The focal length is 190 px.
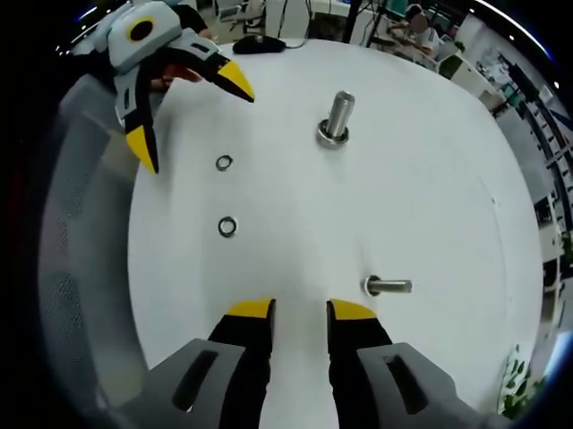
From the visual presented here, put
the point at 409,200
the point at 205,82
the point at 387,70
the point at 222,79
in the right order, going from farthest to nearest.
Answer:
the point at 387,70, the point at 205,82, the point at 409,200, the point at 222,79

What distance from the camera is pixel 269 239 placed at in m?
0.166

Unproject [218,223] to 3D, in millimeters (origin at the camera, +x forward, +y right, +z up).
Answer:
(166, -70, -5)

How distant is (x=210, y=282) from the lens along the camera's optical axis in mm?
150

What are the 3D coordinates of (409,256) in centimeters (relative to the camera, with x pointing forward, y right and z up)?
(17.0, 12.2, -3.9)

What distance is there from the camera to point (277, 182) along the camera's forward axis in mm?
183

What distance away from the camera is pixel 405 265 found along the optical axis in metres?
0.167

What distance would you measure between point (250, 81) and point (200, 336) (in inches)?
13.23

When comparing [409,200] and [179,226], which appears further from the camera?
[409,200]

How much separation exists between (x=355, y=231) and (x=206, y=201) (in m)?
0.147

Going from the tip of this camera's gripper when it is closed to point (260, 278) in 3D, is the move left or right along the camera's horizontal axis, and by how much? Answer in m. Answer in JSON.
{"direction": "left", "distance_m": 0.032}

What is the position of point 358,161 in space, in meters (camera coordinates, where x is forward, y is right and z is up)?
(0.199, 0.073, 0.065)

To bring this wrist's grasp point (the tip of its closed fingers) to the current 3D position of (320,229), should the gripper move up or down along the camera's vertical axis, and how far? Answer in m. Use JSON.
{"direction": "up", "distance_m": 0.052}

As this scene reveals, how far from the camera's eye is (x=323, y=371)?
13.2 cm

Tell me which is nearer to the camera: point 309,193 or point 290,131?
point 309,193

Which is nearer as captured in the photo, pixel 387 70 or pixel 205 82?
pixel 205 82

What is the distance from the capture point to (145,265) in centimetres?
14.6

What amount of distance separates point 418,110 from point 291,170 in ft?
0.945

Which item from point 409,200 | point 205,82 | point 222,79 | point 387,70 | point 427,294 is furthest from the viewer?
point 387,70

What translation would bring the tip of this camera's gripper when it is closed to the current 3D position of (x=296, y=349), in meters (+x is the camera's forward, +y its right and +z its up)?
(0.012, -0.001, -0.054)

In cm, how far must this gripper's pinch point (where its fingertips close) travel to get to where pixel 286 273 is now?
3.7

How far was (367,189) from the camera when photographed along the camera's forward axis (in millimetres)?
188

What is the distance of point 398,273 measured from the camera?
0.539ft

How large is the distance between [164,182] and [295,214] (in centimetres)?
15.1

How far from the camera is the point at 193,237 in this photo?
160 mm

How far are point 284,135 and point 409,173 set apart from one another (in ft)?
0.527

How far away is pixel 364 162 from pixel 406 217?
7.9cm
